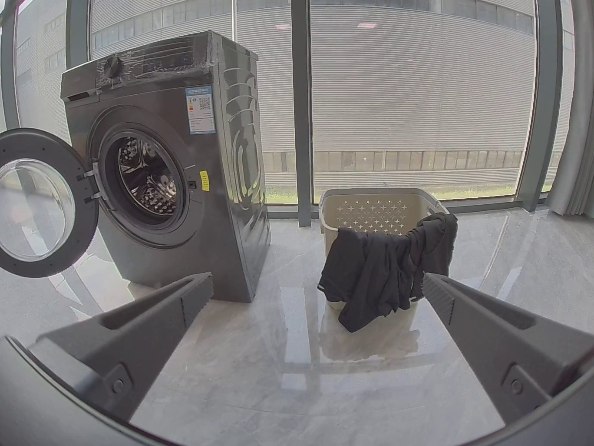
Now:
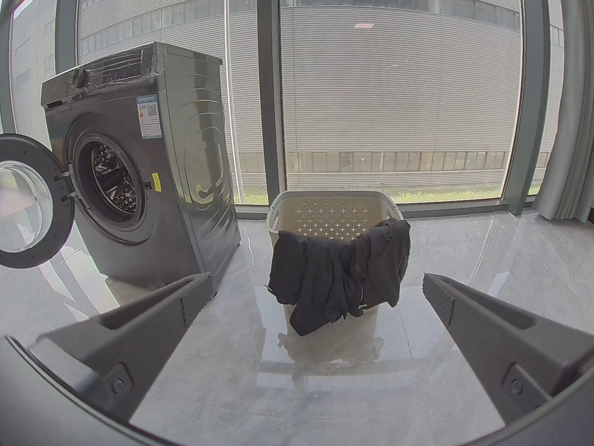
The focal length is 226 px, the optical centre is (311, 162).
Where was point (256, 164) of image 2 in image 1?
[283, 163]
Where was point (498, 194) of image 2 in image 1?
[511, 191]
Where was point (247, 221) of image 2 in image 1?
[275, 220]
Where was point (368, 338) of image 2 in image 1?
[413, 330]
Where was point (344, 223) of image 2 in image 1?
[383, 219]
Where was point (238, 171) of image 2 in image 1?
[264, 170]
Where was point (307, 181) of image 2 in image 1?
[334, 179]
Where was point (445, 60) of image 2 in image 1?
[468, 62]
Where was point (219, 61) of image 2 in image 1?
[256, 57]
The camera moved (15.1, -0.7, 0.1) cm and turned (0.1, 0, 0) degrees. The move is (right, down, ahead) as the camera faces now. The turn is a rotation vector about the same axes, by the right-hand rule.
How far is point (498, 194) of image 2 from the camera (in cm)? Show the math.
Same point in image 1: (511, 191)
Lens distortion: too large to triangulate
Estimated depth ≈ 123.7 cm
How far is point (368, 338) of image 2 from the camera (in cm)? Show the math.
Same point in image 1: (413, 330)
Lens distortion: too large to triangulate
Estimated depth ≈ 57.5 cm
